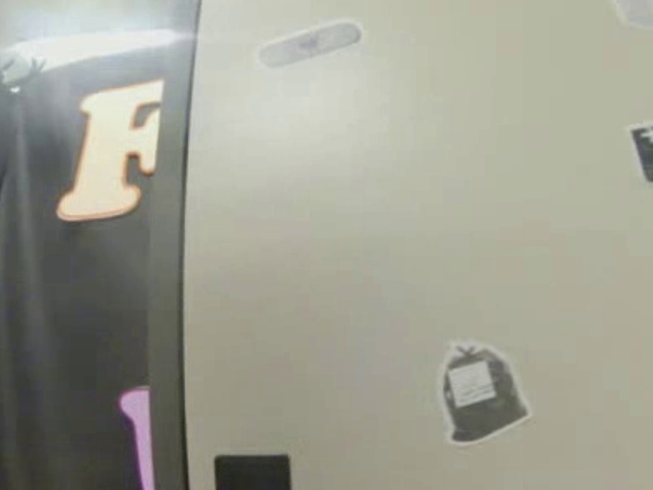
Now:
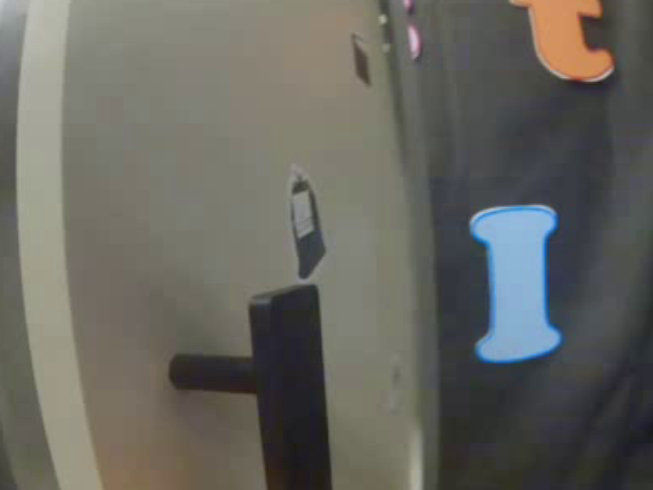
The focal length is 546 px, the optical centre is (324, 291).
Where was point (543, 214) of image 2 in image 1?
out of view
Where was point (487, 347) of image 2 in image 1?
hidden
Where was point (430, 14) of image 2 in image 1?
hidden
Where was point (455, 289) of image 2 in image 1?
hidden
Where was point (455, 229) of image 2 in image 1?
hidden
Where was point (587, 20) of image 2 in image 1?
out of view
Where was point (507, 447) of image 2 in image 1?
out of view
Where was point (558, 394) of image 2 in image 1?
out of view
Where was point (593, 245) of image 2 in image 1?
out of view
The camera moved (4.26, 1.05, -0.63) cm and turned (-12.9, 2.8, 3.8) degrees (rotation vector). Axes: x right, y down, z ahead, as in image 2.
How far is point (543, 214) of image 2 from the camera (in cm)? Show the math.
Match in image 1: out of view, so can't triangulate
Estimated depth ≈ 81.5 cm
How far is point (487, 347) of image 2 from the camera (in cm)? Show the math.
Match in image 1: hidden, so can't triangulate
Estimated depth ≈ 86.9 cm
